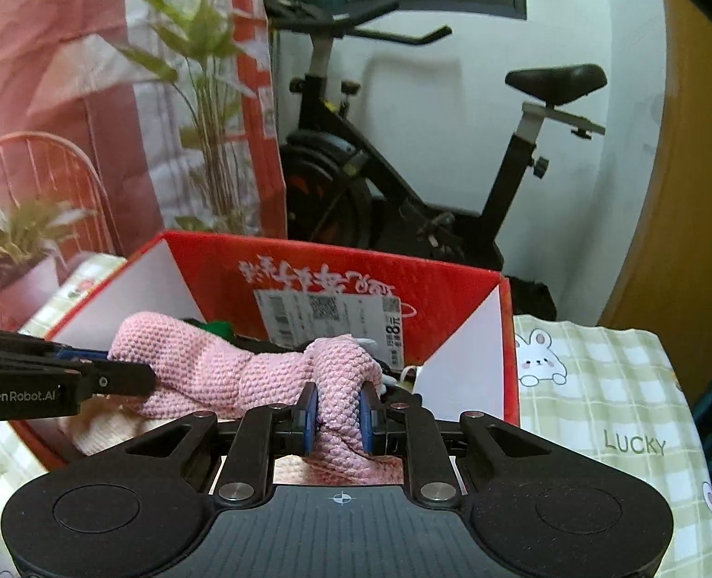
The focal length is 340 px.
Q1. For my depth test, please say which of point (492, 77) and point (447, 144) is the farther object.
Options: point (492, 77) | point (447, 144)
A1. point (447, 144)

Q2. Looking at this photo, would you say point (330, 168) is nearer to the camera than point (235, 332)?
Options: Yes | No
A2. No

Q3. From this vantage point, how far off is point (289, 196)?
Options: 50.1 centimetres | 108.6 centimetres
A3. 108.6 centimetres

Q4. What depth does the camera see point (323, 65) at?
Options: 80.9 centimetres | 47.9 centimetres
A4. 80.9 centimetres

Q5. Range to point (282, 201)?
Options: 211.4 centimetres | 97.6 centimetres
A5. 97.6 centimetres

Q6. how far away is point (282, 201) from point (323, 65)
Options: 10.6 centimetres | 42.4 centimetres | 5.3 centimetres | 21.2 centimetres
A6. 42.4 centimetres

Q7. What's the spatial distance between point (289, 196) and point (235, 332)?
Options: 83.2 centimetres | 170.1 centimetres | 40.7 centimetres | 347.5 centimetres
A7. 83.2 centimetres

